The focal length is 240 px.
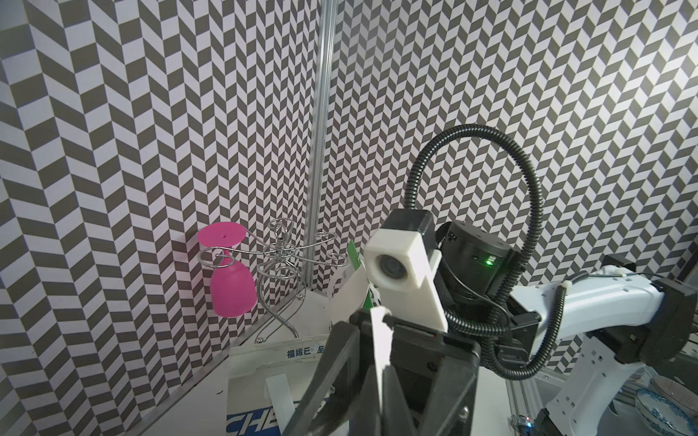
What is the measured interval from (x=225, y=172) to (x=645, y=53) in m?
0.875

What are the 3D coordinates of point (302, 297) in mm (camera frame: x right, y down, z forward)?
(-233, 204, 835)

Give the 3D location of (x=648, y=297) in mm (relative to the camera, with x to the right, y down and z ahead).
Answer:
(328, 68, 287)

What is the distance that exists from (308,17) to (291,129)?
0.809ft

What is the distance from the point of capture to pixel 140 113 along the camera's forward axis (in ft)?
1.110

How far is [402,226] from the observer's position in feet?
0.496

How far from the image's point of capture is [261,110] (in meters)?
0.529

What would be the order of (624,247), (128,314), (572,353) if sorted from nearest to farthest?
(128,314)
(624,247)
(572,353)

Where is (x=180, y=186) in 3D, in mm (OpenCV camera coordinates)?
(-326, -76, 417)

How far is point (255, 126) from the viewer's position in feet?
1.724

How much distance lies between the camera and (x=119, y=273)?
0.368 metres

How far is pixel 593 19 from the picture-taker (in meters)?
0.501

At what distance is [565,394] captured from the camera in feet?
1.430

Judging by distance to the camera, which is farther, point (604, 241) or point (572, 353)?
point (572, 353)

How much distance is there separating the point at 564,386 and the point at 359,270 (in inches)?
16.83

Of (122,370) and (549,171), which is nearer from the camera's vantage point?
(122,370)

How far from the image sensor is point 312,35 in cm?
61.8

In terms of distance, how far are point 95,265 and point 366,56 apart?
0.686 m

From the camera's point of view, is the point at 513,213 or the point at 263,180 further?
the point at 513,213

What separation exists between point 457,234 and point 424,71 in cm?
56.3

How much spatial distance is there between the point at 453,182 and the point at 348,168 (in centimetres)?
31.2

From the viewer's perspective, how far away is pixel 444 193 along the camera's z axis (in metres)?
0.700

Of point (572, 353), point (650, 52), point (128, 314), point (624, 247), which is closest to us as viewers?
point (128, 314)
